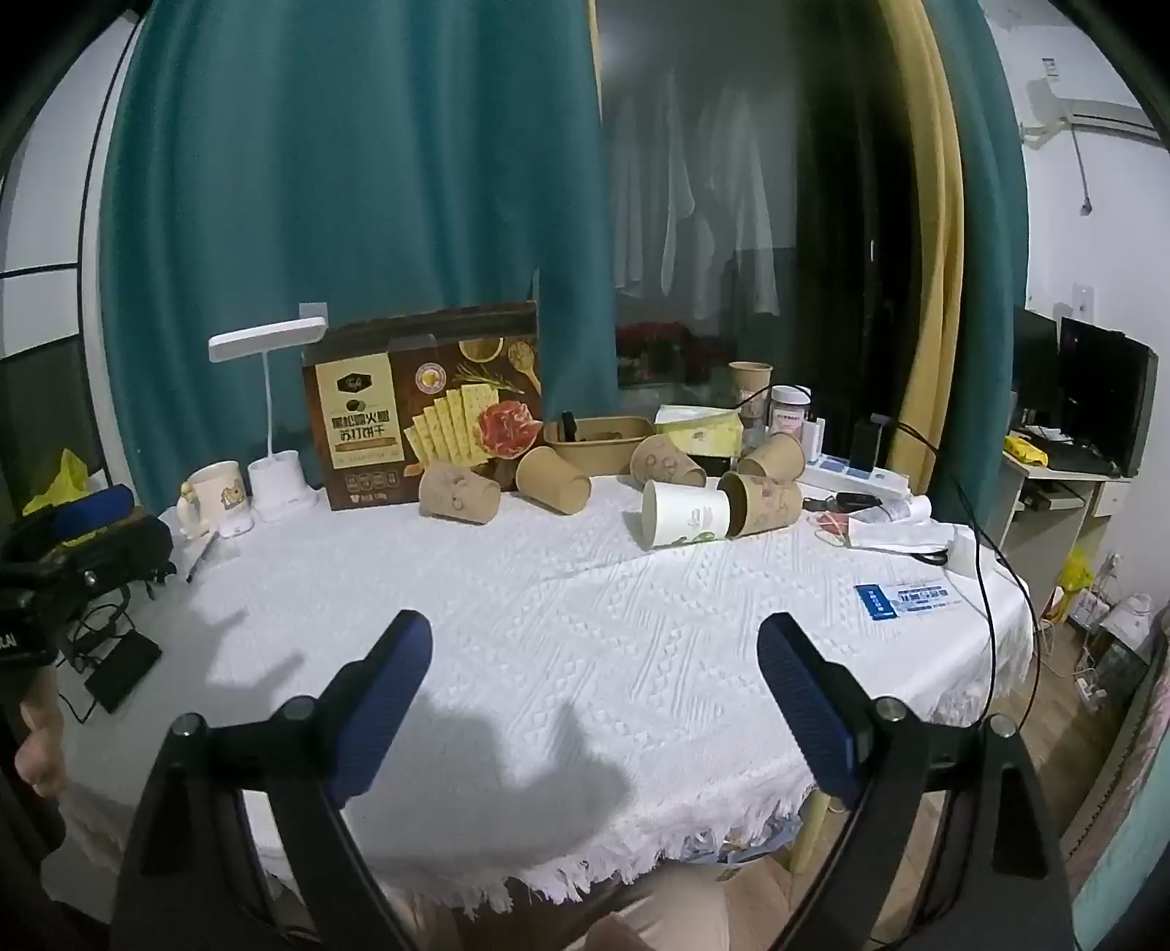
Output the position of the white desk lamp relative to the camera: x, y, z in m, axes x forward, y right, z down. (0.583, -0.484, 0.006)
